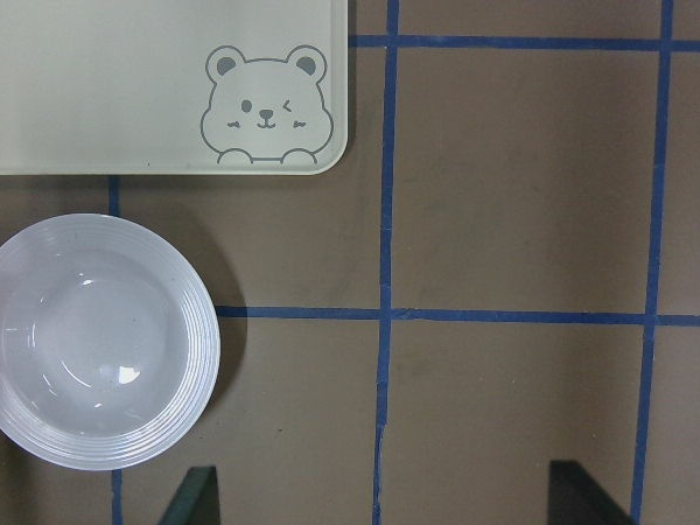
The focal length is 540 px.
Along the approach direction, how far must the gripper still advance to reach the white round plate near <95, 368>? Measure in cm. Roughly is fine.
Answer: 33
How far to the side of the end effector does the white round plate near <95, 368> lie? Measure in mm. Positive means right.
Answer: -237
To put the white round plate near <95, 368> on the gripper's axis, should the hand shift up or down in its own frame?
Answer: down
